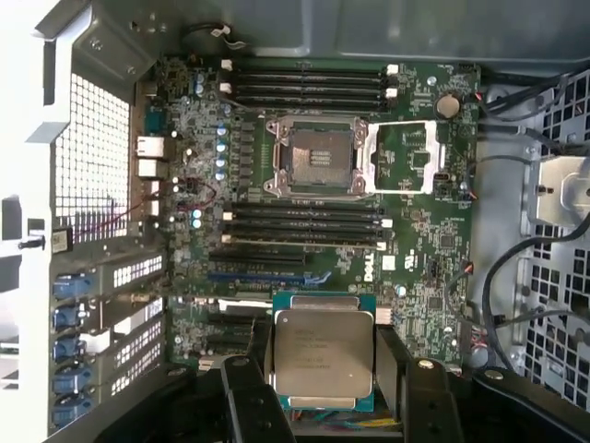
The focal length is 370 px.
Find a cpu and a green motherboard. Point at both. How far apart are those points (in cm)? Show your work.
Cpu: pixel (324, 355), depth: about 15.5 cm
Green motherboard: pixel (433, 240), depth: about 34.1 cm
Offset in the image plane: about 12.5 cm
Depth offset = 34.1 - 15.5 = 18.6 cm
Total distance = sqrt(offset in the image plane^2 + depth offset^2) = sqrt(12.5^2 + 18.6^2) = 22.4 cm
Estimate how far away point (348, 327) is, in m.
0.155
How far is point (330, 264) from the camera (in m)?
0.345
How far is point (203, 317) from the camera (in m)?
0.351
